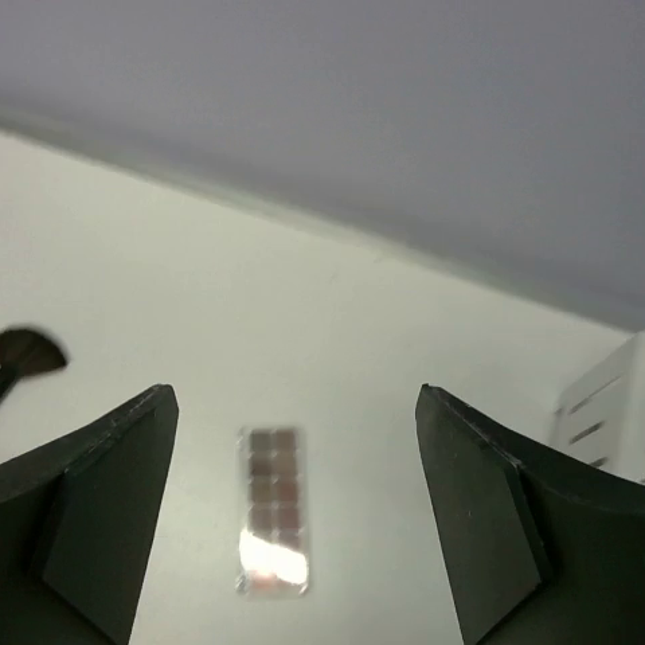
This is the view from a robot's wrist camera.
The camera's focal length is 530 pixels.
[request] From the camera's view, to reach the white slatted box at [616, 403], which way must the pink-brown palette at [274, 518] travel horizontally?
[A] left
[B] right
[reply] B
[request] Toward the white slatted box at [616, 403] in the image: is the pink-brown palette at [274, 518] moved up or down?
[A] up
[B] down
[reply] A
